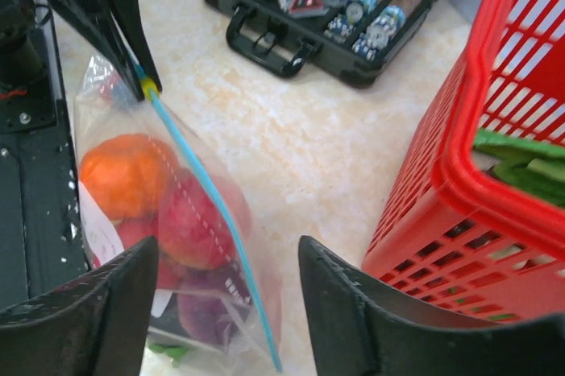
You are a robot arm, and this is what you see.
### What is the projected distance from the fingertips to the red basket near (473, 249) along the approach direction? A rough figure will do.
I'd say 4 centimetres.

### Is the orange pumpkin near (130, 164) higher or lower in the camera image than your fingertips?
The orange pumpkin near (130, 164) is higher in the camera image.

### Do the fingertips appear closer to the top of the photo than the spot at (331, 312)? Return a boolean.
True.

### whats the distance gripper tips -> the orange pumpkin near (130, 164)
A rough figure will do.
I estimate 14 centimetres.

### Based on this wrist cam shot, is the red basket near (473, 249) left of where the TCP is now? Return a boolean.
false

